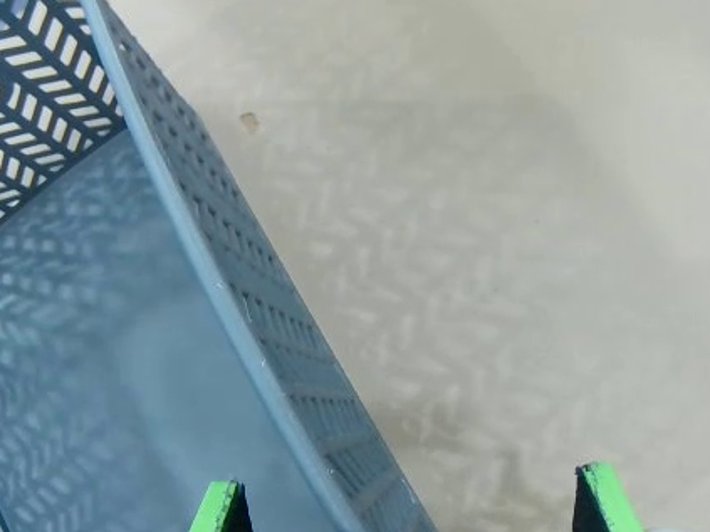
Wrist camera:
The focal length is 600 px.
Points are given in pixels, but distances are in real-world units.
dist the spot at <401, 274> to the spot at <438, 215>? 30 millimeters
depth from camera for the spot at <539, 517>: 226 millimeters
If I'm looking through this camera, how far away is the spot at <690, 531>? 211 millimeters
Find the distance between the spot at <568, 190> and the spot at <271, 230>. 133 millimeters
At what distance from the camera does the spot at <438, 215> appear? 259 millimeters
